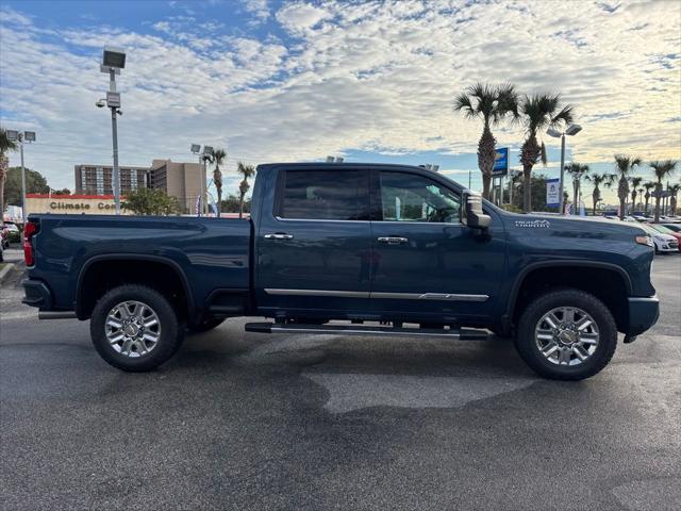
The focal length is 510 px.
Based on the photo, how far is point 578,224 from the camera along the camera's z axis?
4797 mm

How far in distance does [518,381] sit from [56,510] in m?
3.89

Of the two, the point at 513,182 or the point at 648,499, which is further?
the point at 513,182

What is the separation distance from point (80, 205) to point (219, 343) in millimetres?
67386

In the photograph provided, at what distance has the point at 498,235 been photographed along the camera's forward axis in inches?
189

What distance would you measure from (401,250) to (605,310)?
198 centimetres

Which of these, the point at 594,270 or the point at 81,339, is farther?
the point at 81,339

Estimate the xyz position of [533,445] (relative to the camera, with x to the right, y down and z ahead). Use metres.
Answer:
(1.35, 1.33, 3.57)

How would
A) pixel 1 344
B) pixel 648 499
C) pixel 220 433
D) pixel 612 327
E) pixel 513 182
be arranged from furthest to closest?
pixel 513 182 > pixel 1 344 > pixel 612 327 > pixel 220 433 > pixel 648 499

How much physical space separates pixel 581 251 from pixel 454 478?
8.58 ft

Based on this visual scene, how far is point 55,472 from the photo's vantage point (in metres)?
3.18

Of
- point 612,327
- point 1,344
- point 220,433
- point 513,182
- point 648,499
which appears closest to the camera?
point 648,499

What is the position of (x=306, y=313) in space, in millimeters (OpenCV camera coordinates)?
(-335, 579, 5102)

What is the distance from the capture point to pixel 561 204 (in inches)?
1009

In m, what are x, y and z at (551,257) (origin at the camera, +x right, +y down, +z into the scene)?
(1.96, 0.01, 4.75)

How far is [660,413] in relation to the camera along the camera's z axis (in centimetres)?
414

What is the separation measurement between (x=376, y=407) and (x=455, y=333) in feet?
3.68

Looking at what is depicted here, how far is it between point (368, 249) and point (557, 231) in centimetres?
177

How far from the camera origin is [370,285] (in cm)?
488

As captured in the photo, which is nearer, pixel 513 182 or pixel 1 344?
pixel 1 344

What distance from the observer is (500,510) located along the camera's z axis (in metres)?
2.80

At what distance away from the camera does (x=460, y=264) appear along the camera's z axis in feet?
15.8

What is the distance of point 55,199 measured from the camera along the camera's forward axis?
213 feet
